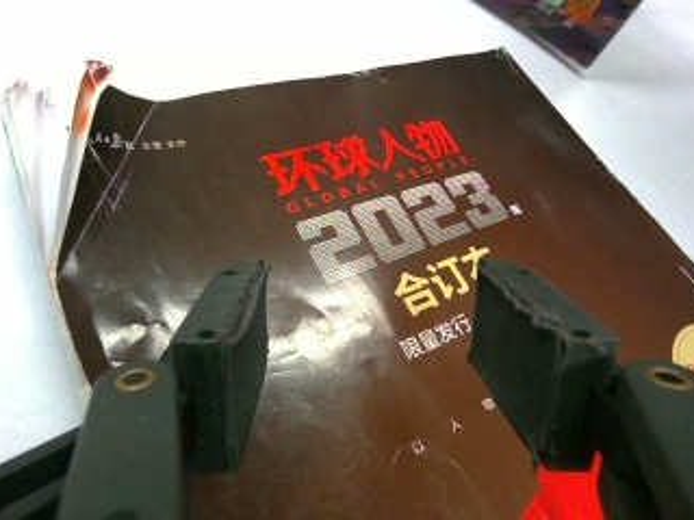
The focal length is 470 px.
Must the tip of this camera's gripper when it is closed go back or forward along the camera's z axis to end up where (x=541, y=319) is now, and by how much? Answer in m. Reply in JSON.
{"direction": "back", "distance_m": 0.038}

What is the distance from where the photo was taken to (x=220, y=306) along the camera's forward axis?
78 millimetres

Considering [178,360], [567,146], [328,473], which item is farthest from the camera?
[567,146]

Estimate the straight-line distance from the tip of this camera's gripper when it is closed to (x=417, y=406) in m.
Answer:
0.037

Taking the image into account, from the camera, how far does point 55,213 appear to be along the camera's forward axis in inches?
4.33

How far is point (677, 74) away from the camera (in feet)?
0.926

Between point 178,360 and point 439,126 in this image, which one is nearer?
point 178,360

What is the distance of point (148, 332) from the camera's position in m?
0.114

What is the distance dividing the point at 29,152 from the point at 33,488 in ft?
0.283

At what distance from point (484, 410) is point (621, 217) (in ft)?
0.369

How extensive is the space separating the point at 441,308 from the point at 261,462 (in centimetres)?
6.9

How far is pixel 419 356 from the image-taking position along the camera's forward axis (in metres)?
0.135

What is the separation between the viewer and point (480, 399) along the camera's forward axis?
0.436 feet

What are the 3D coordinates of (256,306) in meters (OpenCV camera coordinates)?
(-0.016, 0.008, 0.085)

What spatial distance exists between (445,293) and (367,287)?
0.026 metres

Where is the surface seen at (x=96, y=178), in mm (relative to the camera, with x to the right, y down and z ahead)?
(-67, -22, 123)

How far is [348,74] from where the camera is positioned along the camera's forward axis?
0.188 meters

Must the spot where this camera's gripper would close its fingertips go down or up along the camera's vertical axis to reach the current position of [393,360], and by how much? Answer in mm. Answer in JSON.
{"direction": "down", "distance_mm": 21}

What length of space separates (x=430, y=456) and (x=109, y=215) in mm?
105

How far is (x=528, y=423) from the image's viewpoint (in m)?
0.079

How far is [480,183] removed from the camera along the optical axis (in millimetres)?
178

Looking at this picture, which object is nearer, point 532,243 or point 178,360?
point 178,360

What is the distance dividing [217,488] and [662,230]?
7.67 inches

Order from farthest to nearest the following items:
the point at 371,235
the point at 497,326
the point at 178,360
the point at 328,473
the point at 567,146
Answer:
the point at 567,146 > the point at 371,235 > the point at 328,473 > the point at 497,326 > the point at 178,360

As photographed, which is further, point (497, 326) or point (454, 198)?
point (454, 198)

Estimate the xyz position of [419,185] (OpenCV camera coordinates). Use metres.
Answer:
(0.026, -0.027, 0.168)

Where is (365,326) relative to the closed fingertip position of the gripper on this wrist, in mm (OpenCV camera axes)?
(-1, 11, 21)
